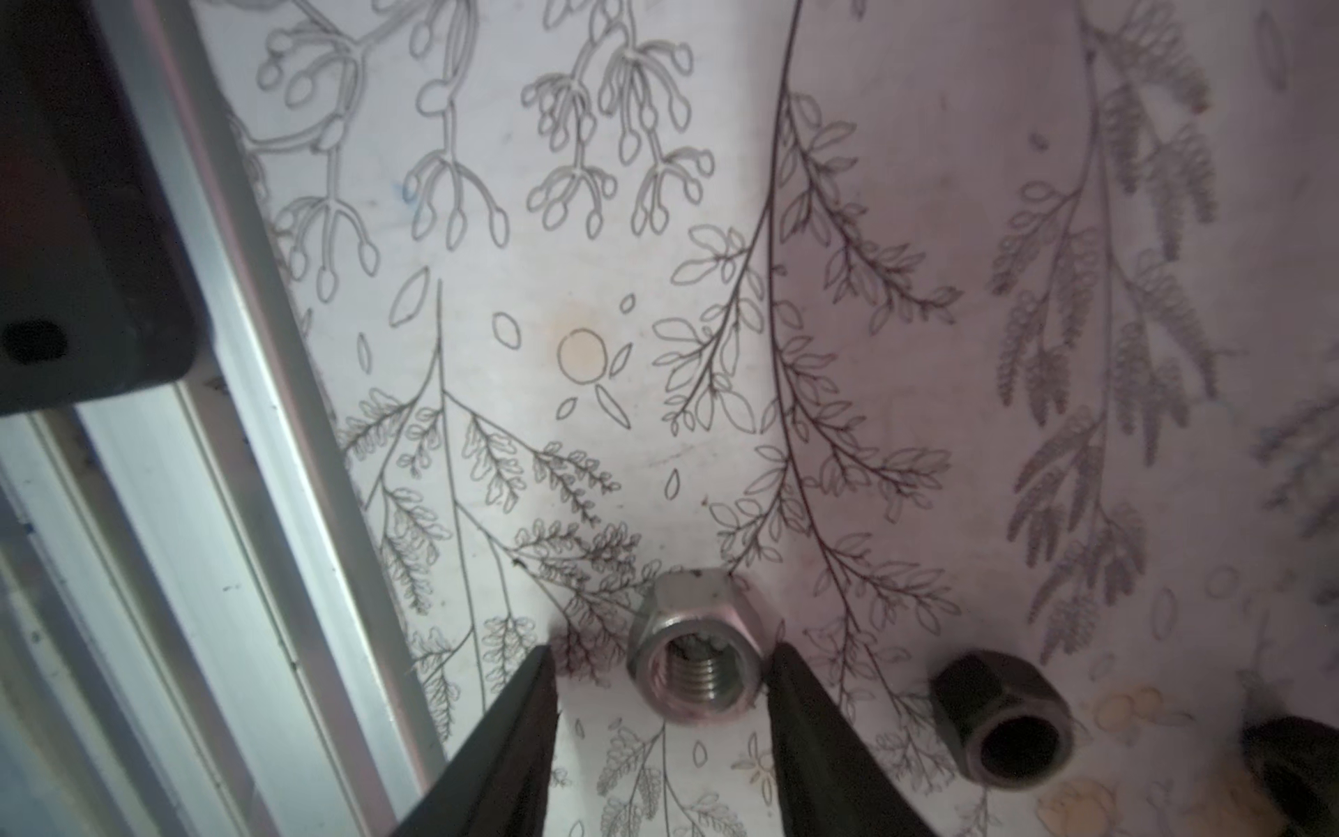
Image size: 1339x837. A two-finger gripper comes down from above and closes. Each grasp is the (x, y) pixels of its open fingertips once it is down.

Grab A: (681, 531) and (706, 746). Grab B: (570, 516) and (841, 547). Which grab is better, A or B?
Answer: A

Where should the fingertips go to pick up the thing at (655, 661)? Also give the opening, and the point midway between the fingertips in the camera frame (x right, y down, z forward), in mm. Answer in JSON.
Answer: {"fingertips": [[575, 650], [815, 641]], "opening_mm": 48, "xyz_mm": [6, 45, 95]}

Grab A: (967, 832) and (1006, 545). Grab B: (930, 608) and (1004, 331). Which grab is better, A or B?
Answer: A

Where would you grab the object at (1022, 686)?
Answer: [[888, 758], [1093, 638]]

